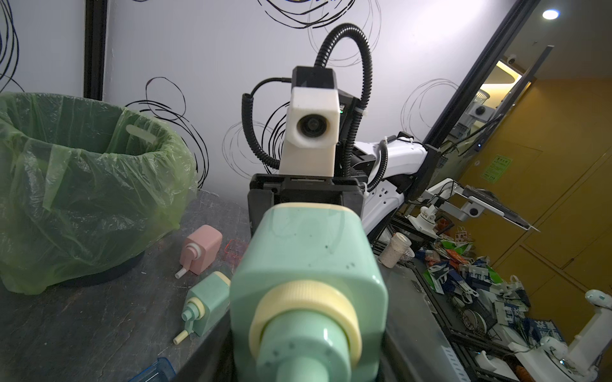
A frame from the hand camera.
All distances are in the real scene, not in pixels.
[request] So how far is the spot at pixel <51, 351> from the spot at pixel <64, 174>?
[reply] About 23.4 centimeters.
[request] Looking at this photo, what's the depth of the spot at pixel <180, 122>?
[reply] About 69.1 centimeters.
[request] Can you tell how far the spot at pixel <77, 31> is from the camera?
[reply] About 55.5 centimeters.
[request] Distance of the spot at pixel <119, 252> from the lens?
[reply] About 31.1 centimeters.
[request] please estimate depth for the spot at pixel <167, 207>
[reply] About 33.0 centimeters.
